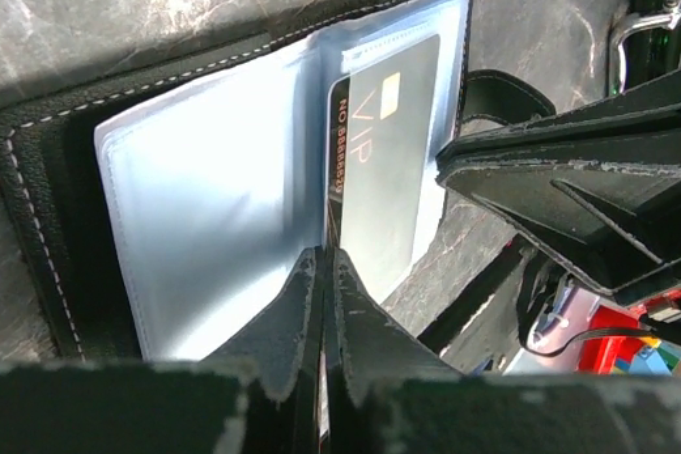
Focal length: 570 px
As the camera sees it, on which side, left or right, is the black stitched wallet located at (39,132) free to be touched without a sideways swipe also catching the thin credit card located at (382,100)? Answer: left
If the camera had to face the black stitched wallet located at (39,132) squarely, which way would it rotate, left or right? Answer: left
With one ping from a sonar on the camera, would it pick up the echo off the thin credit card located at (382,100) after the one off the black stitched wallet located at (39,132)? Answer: yes
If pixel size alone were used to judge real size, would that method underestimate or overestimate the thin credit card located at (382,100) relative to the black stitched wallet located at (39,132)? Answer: underestimate
